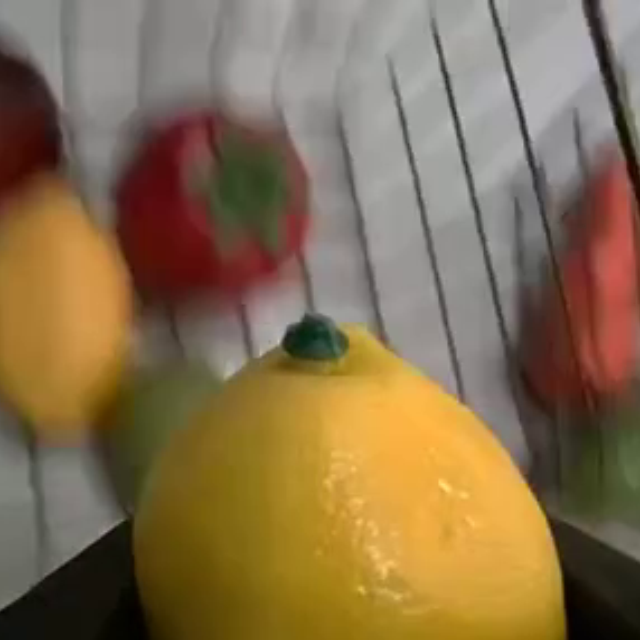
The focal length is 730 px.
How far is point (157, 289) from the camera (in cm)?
26.6
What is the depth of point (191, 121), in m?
0.256
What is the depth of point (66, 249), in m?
0.226
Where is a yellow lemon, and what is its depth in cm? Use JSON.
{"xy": [343, 569], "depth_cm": 6.8}
